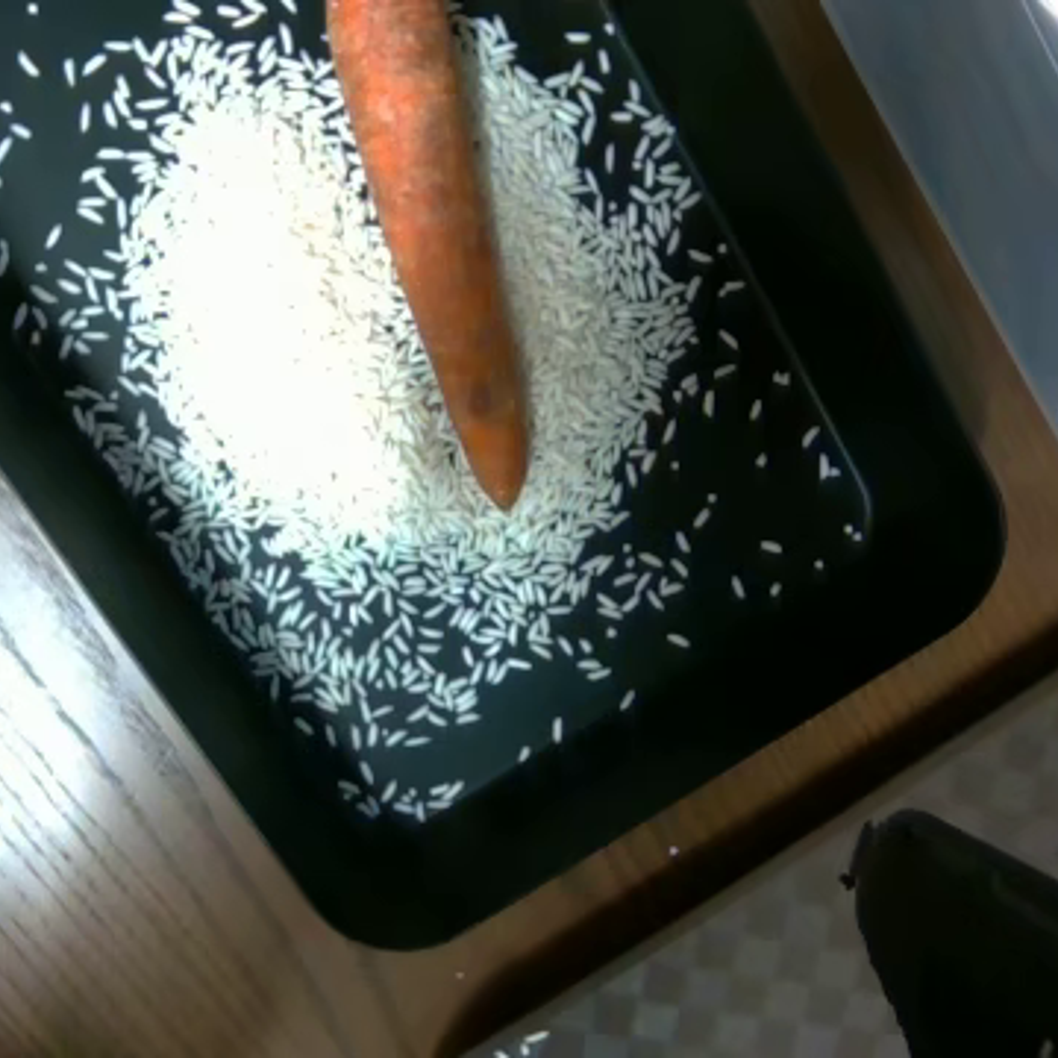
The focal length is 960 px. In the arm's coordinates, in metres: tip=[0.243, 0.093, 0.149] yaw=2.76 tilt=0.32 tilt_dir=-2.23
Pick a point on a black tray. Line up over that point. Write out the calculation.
Black tray: at (401, 880)
Going straight down, the gripper lands at: (345, 573)
Error right in the image ≈ 0.015 m
Error up in the image ≈ -0.080 m
Image right, in the arm's axes = (cos(yaw), sin(yaw)) = (cos(2.76), sin(2.76)) = (-0.928, 0.372)
Image up, in the arm's axes = (-sin(yaw), cos(yaw)) = (-0.372, -0.928)
Move = error right × image right + error up × image up = 0.015 × (-0.928, 0.372) + (-0.080) × (-0.372, -0.928) = (0.016, 0.080) m
Target = tip + move = (0.243, 0.093) + (0.016, 0.080) = (0.259, 0.173) m
Distance to move = √(0.016² + 0.080²) = 0.082 m
Lined up before the move (within 0.02 m)? 0.082 ≥ 0.02, so no
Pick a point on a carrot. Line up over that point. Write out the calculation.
Carrot: at (427, 174)
Going straight down, the gripper lands at: (345, 573)
Error right in the image ≈ 0.018 m
Error up in the image ≈ 0.095 m
Image right, in the arm's axes = (cos(yaw), sin(yaw)) = (cos(2.76), sin(2.76)) = (-0.928, 0.372)
Image up, in the arm's axes = (-sin(yaw), cos(yaw)) = (-0.372, -0.928)
Move = error right × image right + error up × image up = 0.018 × (-0.928, 0.372) + 0.095 × (-0.372, -0.928) = (-0.052, -0.081) m
Target = tip + move = (0.243, 0.093) + (-0.052, -0.081) = (0.191, 0.012) m
Distance to move = √((-0.052)² + (-0.081)²) = 0.096 m
Lined up before the move (within 0.02 m)? 0.096 ≥ 0.02, so no
